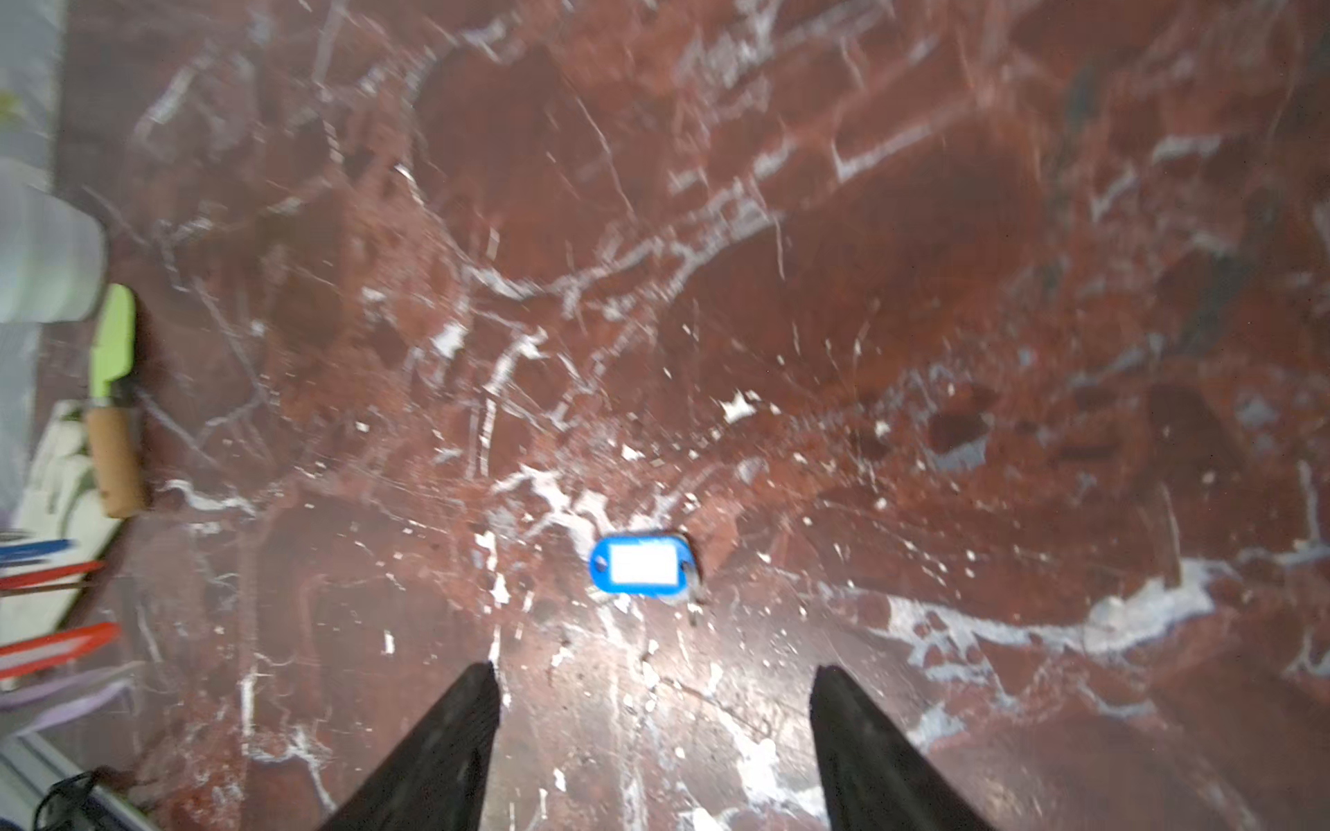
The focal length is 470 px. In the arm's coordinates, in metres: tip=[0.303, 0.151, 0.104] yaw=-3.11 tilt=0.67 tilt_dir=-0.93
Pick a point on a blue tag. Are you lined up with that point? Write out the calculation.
Blue tag: at (644, 566)
Going straight down, the gripper lands at: (746, 573)
Offset right in the picture ≈ -0.041 m
Offset up in the picture ≈ -0.001 m
Picture right, in the arm's axes = (cos(yaw), sin(yaw)) = (cos(-3.11), sin(-3.11)) = (-1.000, -0.032)
Picture up, in the arm's axes = (-sin(yaw), cos(yaw)) = (0.032, -1.000)
Move = offset right × picture right + offset up × picture up = -0.041 × (-1.000, -0.032) + (-0.001) × (0.032, -1.000) = (0.041, 0.002) m
Goal = tip + move = (0.303, 0.151) + (0.041, 0.002) = (0.344, 0.153) m
Length of the move = √(0.041² + 0.002²) = 0.041 m
Lined up (within 0.02 m)? 0.041 ≥ 0.02, so no
